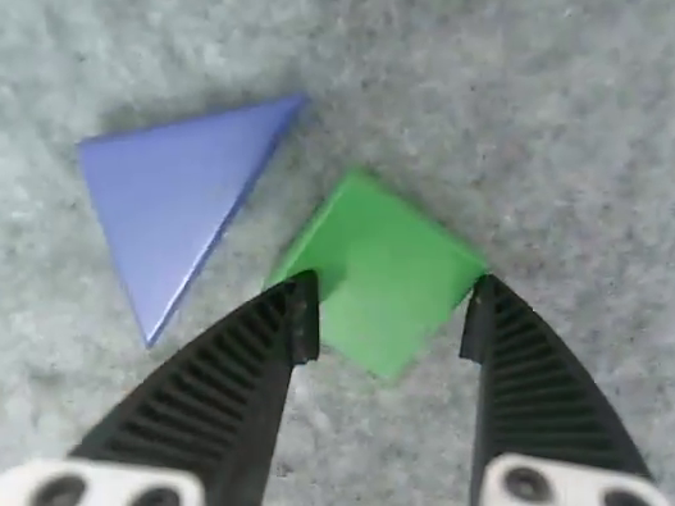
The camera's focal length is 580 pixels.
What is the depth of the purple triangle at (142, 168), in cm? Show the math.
Actual size ≈ 3.3 cm
Edge pixels: (92, 137), (227, 221)
Size in pixels = √((227 − 92)² + (221 − 137)²) = 159 px
Depth = focal length × actual size / size in pixels = 580 × 3.3 / 159 = 12.0 cm
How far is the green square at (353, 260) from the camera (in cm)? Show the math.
Actual size ≈ 3.6 cm
Edge pixels: (308, 224), (437, 326)
Size in pixels = √((437 − 308)² + (326 − 224)²) = 164 px
Depth = focal length × actual size / size in pixels = 580 × 3.6 / 164 = 12.7 cm
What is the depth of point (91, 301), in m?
0.140
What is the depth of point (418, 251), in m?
0.122
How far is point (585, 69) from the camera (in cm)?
11.7
